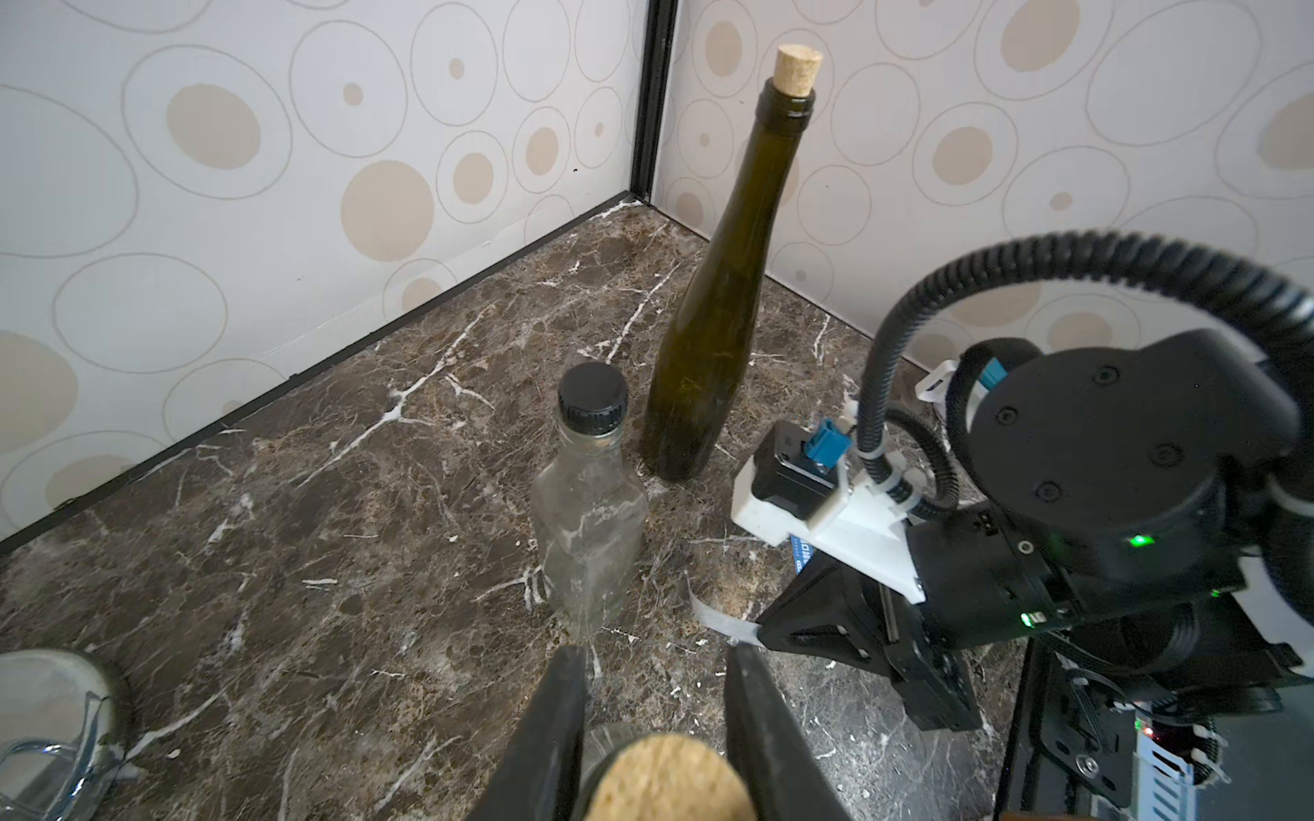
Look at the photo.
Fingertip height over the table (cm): 31
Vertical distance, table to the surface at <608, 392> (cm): 27
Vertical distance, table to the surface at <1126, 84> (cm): 30
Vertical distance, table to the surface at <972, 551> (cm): 23
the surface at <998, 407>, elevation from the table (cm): 30
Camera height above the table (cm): 41
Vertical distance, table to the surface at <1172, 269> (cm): 37
